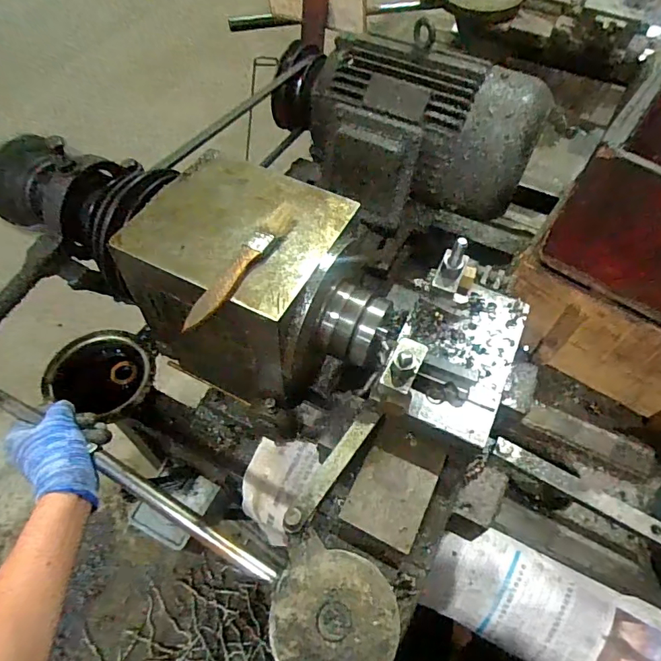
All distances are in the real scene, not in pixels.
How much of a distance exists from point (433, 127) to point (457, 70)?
0.249 ft

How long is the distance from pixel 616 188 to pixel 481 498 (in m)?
0.334

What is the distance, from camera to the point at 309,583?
380 millimetres

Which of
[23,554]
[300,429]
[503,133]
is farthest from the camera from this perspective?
[503,133]

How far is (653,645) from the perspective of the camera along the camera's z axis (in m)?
0.473

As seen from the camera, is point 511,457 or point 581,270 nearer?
point 511,457

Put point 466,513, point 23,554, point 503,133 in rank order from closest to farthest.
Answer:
point 23,554
point 466,513
point 503,133

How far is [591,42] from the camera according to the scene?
0.936 metres

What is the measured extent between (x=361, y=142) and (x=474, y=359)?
30.7 cm

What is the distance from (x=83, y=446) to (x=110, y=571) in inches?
36.42

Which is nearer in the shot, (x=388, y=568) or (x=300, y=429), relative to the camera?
(x=388, y=568)

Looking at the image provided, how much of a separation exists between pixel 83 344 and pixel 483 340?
20.27 inches

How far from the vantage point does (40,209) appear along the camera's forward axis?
1.644ft

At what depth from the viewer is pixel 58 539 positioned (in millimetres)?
382

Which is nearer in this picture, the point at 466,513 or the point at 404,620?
the point at 404,620

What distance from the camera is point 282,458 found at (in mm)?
590

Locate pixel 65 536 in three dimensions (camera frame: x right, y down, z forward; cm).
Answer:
(-22.0, 17.1, 39.0)

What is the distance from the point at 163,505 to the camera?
0.417 m

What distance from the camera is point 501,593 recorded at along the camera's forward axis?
1.667ft

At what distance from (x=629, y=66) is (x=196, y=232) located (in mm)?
1038

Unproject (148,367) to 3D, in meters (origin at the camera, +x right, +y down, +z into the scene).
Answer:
(-0.239, 0.049, 0.616)

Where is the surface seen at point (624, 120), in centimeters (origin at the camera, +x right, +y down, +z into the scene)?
(29.9, -21.4, 47.6)

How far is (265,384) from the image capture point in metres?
0.477
